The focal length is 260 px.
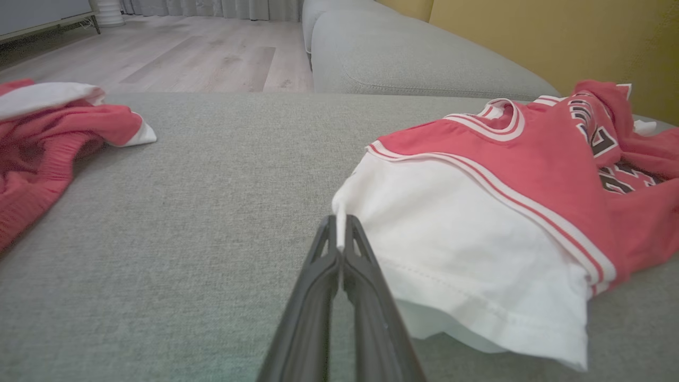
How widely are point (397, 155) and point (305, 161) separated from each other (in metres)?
0.070

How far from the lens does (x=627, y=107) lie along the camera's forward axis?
22.5 cm

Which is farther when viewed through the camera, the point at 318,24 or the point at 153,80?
the point at 153,80

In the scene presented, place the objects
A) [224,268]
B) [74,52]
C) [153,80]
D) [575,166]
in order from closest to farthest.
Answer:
[224,268] < [575,166] < [153,80] < [74,52]

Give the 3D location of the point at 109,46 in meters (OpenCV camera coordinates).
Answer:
(-1.638, -1.110, 1.750)

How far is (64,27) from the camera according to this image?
196.8 cm

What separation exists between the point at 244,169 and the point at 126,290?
101 mm

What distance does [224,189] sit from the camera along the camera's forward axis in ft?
0.570

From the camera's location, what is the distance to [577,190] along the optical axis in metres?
0.147

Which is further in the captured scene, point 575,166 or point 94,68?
point 94,68

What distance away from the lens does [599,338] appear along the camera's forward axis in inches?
4.78

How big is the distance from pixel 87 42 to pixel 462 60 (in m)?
2.582

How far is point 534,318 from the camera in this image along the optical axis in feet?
0.365

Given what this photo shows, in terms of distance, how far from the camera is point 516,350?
105 mm

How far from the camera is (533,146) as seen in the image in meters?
0.193

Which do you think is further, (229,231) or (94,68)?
(94,68)

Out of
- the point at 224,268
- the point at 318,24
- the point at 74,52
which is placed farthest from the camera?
the point at 74,52

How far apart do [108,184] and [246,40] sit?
96.48 inches

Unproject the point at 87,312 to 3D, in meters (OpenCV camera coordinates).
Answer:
(-0.114, 0.050, 0.111)

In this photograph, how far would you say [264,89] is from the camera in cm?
132.9

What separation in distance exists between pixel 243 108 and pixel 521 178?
26.3 cm

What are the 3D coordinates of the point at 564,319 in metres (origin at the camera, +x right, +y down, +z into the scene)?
(0.097, 0.051, 0.108)

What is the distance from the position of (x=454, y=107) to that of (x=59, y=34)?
3.144 meters
